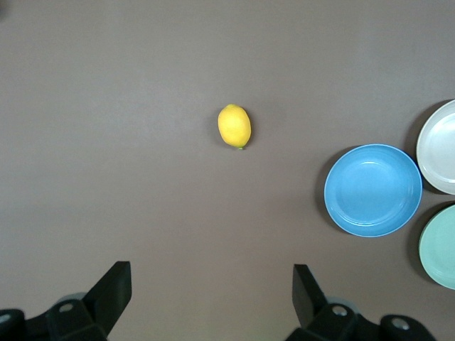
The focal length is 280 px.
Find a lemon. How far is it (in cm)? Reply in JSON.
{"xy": [234, 124], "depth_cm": 52.7}
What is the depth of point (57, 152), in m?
0.620
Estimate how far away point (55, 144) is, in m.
0.617
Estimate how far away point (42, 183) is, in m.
0.633
